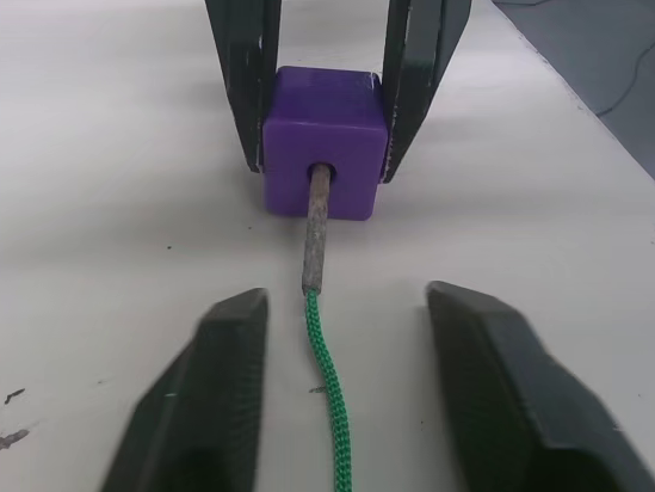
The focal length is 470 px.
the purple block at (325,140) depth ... 109 millimeters
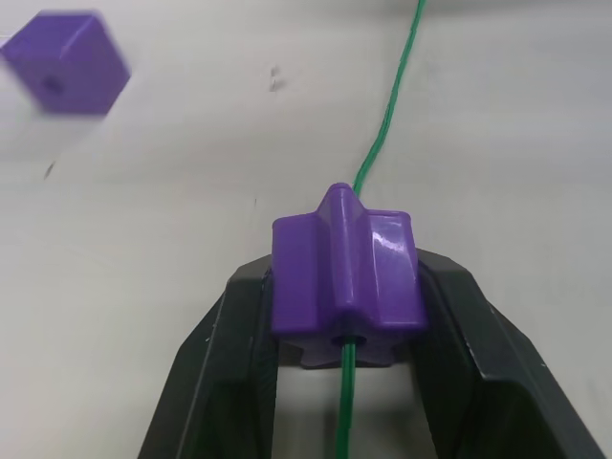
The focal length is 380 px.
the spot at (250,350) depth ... 62 millimeters
